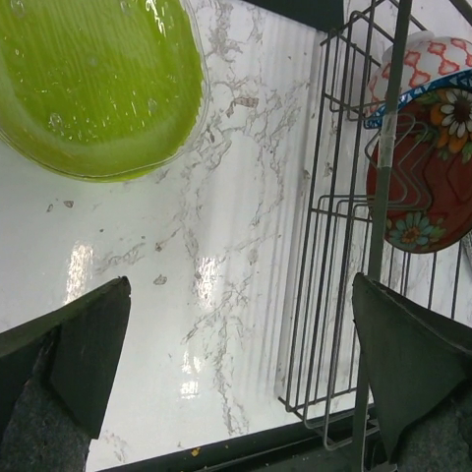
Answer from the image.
Does the flowered red plate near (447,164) appear on the right-hand side relative to the gripper?
Yes
Along the gripper's pointing direction, how far is the fingertip plane from the lime-green dish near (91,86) (centimeters)? Leave out the unit.
14.9
How far past the fingertips, in the pointing direction, is the flowered red plate (centimeters)? Leave out the unit.
19.9
Within 4.3 cm, is the end effector aimed at the lime-green dish?
No
